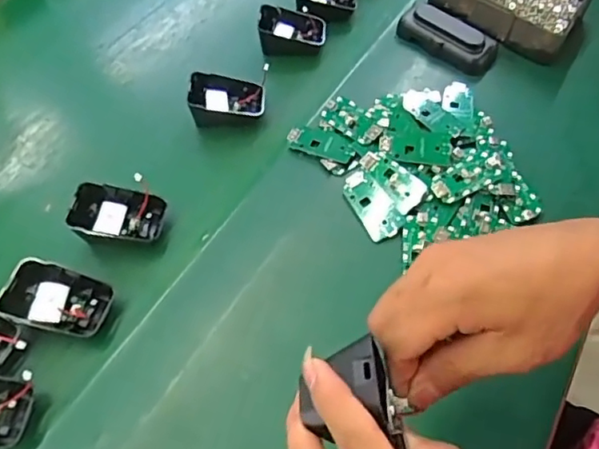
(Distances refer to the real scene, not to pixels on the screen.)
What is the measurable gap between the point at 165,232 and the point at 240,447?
18.8cm

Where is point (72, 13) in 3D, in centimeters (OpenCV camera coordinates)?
(-29.5, -28.0, 76.8)

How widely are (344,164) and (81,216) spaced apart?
0.709ft

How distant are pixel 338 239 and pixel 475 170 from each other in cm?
13.6

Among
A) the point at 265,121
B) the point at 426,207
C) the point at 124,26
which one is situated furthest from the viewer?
the point at 124,26

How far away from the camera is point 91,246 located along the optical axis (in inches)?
19.67

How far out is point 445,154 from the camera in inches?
19.46

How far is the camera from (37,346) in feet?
1.477

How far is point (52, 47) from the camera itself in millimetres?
772

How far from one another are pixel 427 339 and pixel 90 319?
0.284 meters

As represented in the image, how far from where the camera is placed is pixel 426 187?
481 millimetres

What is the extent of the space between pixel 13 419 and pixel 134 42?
387 mm

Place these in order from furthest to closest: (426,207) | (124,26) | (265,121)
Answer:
1. (124,26)
2. (265,121)
3. (426,207)

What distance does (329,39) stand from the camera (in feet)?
1.991

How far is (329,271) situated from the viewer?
0.468 m

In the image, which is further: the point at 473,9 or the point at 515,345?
the point at 473,9

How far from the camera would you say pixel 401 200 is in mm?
486

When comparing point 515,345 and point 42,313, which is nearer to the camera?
point 515,345

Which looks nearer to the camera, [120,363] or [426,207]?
[120,363]

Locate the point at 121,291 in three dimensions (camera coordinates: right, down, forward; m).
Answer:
(-0.139, 0.050, 0.486)

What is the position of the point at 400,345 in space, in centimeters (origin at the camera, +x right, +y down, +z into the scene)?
(5.1, 5.9, 28.2)

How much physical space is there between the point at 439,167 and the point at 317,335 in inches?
7.05

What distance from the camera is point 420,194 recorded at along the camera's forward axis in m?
0.482
